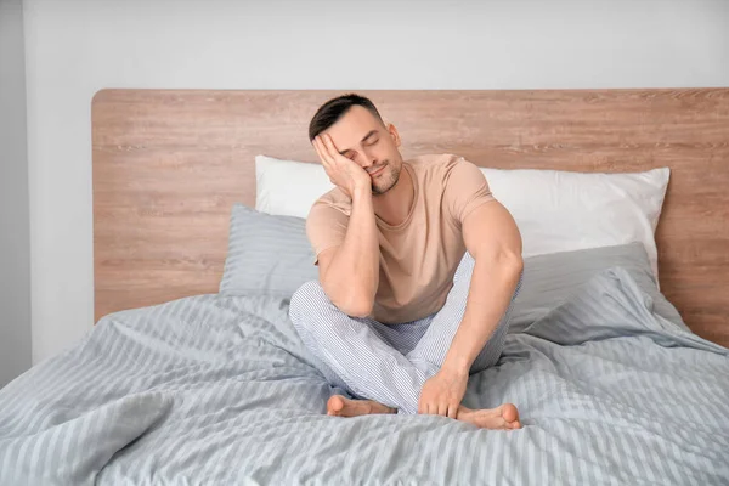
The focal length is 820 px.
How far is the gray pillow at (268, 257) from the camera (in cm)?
249.4
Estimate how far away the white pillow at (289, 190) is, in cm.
268.4
